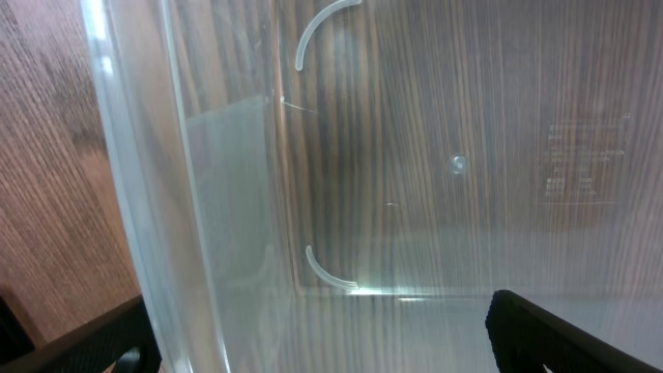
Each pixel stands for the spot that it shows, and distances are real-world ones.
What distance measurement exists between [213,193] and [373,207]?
3.23 inches

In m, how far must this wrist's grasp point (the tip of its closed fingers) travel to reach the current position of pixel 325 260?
0.092

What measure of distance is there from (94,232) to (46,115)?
6.3 centimetres

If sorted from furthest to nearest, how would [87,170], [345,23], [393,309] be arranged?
[393,309]
[87,170]
[345,23]

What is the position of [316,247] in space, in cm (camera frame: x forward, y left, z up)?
(18.4, 0.9, -3.2)

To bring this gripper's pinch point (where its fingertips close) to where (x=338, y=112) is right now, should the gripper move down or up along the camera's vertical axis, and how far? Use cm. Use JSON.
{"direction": "up", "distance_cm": 6.9}

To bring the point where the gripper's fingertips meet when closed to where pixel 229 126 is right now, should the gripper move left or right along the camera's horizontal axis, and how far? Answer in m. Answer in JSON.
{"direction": "left", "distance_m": 0.048}

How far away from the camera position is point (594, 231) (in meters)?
0.181

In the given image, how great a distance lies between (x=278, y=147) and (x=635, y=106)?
6.71 inches

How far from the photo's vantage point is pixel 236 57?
149mm

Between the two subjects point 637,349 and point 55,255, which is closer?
point 55,255

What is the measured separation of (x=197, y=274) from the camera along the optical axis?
18.6cm

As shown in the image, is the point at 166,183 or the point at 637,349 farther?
the point at 637,349

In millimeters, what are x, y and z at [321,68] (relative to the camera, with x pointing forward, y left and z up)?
(150, 5, 53)

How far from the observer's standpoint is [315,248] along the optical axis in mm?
184

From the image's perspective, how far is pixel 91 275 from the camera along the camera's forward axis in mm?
190

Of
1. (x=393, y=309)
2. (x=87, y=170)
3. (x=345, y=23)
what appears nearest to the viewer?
(x=345, y=23)

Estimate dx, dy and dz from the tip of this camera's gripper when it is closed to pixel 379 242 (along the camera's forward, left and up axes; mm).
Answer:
(88, -27, 4)

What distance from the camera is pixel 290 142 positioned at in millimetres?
163

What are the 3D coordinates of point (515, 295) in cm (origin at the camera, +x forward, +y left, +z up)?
(8.7, -4.8, -2.8)

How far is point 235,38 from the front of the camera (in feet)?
0.479

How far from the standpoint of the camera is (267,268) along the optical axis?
0.618ft

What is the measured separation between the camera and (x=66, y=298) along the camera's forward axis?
196mm

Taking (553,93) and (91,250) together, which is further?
(91,250)

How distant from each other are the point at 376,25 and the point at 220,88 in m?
0.075

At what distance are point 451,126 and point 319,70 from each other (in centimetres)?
6.7

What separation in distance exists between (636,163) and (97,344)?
0.228 m
